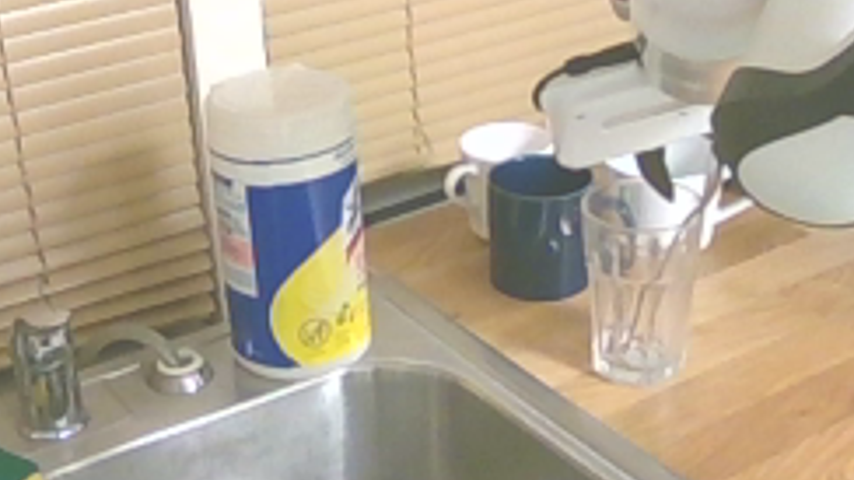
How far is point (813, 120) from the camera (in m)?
0.608
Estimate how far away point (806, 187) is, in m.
0.635
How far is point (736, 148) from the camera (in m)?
0.655
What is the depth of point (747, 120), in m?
0.639
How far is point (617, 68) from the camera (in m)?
0.805
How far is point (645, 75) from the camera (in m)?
0.796
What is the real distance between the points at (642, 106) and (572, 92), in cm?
4.5
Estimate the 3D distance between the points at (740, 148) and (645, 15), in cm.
12.4
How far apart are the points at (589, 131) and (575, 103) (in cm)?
3.0
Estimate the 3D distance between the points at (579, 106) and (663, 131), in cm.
7.0
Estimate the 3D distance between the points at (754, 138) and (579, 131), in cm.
19.7
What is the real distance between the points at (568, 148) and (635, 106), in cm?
5.0
